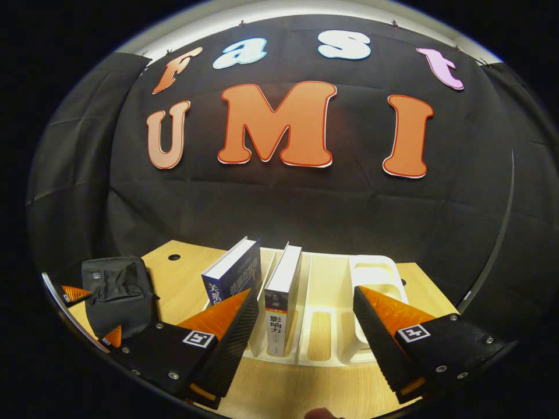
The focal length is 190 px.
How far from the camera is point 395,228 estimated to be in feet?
1.653

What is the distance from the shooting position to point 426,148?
0.384 meters

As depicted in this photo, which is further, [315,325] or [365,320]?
[315,325]

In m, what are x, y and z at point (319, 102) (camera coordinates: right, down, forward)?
(0.101, -0.332, 0.419)

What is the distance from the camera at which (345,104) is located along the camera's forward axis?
15.98 inches

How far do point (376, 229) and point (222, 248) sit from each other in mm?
582

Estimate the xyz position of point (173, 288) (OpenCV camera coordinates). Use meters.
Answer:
(-0.328, 0.264, 0.448)

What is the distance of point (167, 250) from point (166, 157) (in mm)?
439

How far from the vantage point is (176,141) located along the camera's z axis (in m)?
0.571

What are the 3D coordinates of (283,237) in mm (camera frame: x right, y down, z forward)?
(14, 105, 620)

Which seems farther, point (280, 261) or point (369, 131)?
point (369, 131)

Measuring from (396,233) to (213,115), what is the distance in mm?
734

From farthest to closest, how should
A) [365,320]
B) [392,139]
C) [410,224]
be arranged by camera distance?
[410,224], [392,139], [365,320]

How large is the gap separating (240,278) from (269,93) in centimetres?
53.0

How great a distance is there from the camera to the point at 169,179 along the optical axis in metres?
0.641

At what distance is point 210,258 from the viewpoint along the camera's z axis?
25.82 inches

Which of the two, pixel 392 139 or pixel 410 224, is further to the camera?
pixel 410 224

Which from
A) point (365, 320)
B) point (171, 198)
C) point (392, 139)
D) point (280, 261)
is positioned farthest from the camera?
point (171, 198)

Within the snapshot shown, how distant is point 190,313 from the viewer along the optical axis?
0.358 metres

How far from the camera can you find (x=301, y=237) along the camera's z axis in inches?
23.77

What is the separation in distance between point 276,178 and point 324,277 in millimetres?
332

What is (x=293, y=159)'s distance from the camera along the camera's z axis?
0.498 metres

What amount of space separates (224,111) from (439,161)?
68.2cm
